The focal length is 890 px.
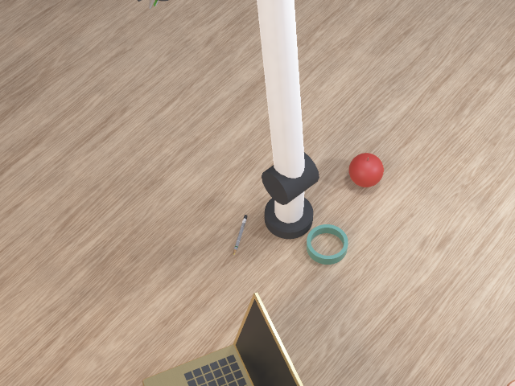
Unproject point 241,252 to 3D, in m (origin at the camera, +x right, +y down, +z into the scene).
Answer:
(-0.036, 0.135, 2.037)

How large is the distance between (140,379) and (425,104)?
101.7 cm

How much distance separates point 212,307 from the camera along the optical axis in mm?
1954

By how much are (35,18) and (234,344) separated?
3.820 ft

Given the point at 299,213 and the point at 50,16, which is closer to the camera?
the point at 299,213

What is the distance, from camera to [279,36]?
5.309ft

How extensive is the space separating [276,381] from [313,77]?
3.039 ft

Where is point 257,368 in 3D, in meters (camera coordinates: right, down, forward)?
(-0.001, 0.354, 1.796)

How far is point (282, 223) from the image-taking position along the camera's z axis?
6.696 ft

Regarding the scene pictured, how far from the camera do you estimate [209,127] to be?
2.26m

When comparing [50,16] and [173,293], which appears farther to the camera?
[50,16]

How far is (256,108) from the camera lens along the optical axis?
7.516 feet

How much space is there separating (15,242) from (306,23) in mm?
999

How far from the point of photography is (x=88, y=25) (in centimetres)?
247.5

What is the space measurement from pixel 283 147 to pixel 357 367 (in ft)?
1.60

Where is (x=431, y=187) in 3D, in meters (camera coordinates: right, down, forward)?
(0.418, -0.013, 2.141)

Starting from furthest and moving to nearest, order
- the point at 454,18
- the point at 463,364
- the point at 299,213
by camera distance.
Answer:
the point at 454,18, the point at 299,213, the point at 463,364

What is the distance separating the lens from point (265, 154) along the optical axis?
2203 millimetres

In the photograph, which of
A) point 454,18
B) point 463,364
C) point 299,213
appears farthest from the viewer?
point 454,18

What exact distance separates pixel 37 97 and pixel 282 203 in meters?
0.78

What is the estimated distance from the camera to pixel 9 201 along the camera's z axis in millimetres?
2124

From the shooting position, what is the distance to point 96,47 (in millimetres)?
2423

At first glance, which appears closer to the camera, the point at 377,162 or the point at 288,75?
the point at 288,75
